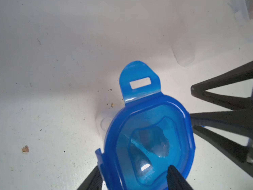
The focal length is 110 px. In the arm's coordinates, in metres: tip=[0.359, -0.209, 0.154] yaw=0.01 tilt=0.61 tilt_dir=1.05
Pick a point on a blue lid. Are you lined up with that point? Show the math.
Blue lid: at (148, 136)
Spot straight below the gripper: (130, 169)
Error right in the image ≈ 0.015 m
Error up in the image ≈ 0.025 m
Image right, in the arm's axes = (cos(yaw), sin(yaw)) = (cos(0.01), sin(0.01)) = (1.000, 0.010)
Image up, in the arm's axes = (-sin(yaw), cos(yaw)) = (-0.010, 1.000)
Move = error right · image right + error up · image up = 0.015 · (1.000, 0.010) + 0.025 · (-0.010, 1.000) = (0.015, 0.025) m
Target = tip + move = (0.359, -0.209) + (0.015, 0.025) = (0.374, -0.184) m
Length of the move = √(0.015² + 0.025²) = 0.029 m
Lined up (within 0.02 m)? 0.029 ≥ 0.02, so no
